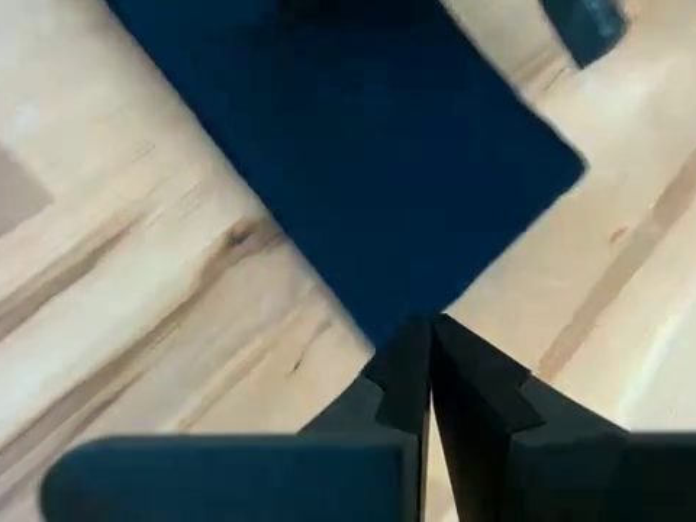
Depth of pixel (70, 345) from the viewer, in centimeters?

around 16.2cm

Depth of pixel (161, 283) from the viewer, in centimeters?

around 17.3cm

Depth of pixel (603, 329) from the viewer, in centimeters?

around 21.7cm

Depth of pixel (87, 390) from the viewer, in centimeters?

around 16.1cm

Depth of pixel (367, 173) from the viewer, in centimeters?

around 20.0cm

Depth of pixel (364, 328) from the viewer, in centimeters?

around 18.8cm

